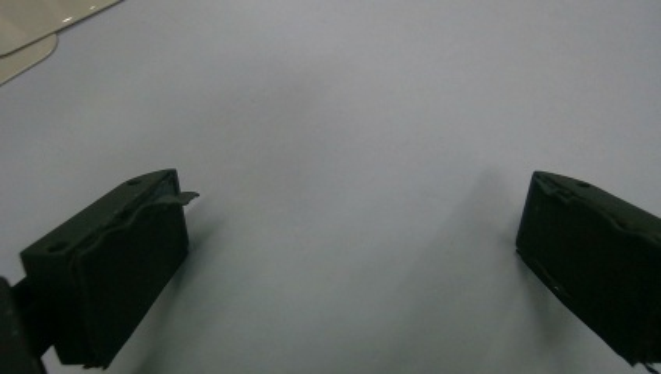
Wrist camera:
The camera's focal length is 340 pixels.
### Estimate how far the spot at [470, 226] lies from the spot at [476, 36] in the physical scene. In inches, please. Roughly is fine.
Straight line: 3 inches.

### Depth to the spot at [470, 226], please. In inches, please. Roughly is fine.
The camera is 4 inches from the spot at [470, 226].

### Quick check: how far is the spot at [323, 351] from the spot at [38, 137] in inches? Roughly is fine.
It comes to 4 inches.

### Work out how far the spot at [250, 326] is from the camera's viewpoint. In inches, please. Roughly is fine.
Around 3 inches.

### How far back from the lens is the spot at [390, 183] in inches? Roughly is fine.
Close to 4 inches.

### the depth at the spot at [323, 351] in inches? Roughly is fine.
About 3 inches.

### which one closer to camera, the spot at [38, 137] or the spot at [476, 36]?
the spot at [38, 137]

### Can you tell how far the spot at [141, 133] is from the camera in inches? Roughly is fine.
4 inches from the camera.

